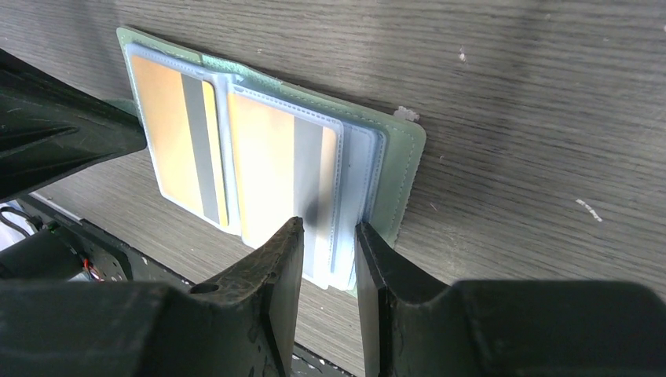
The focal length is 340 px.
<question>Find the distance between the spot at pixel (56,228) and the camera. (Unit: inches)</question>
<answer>I'd estimate 14.4 in.</answer>
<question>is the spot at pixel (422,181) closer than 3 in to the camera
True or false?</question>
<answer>false</answer>
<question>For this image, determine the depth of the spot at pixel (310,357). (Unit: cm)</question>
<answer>It's about 25.2 cm away.</answer>
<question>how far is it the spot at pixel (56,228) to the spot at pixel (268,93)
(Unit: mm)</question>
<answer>About 368 mm, straight-line.</answer>
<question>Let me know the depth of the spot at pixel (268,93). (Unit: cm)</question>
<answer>13.7 cm or so.</answer>
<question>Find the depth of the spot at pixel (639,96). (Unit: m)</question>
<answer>Maybe 0.085 m.</answer>
